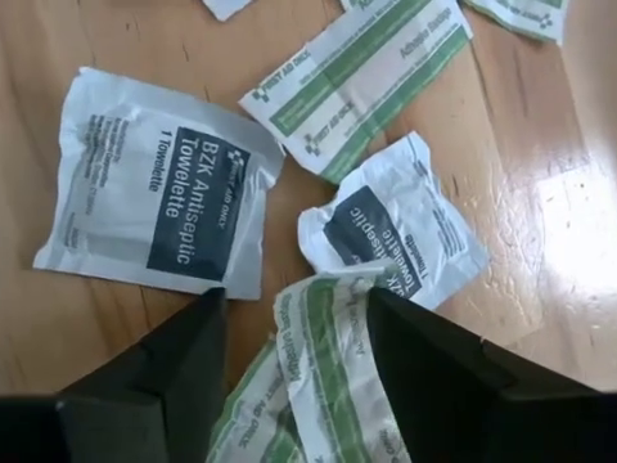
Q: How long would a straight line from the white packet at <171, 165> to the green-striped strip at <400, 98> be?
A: Roughly 74 millimetres in a straight line.
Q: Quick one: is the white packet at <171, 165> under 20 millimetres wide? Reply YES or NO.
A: NO
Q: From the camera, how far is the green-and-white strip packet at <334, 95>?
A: 119 millimetres from the camera.
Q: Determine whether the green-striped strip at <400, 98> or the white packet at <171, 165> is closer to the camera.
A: It looks like the white packet is nearer.
